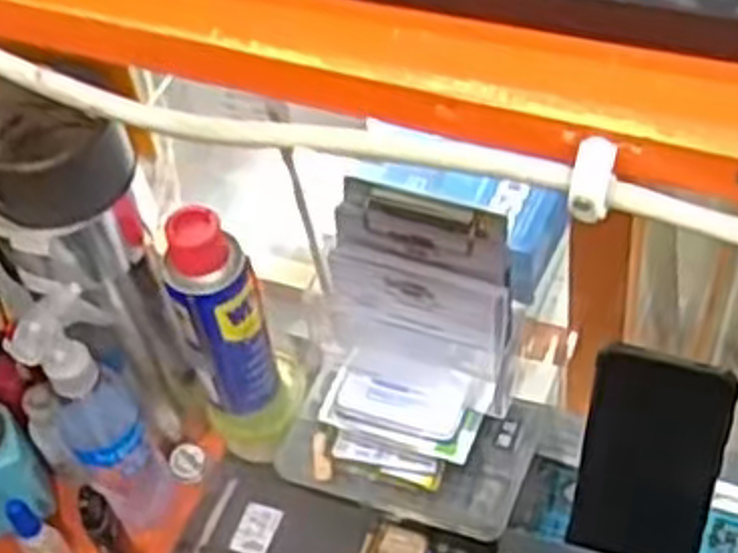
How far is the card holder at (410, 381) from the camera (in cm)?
70.9
